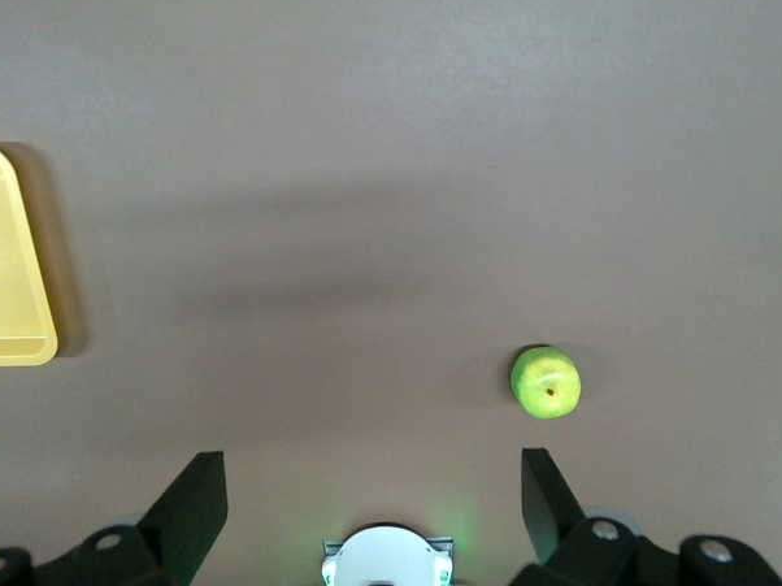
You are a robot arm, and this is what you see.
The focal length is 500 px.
[INFO] lateral correction for the apple: right
[INFO] forward TCP travel left to the apple: 39.5 centimetres
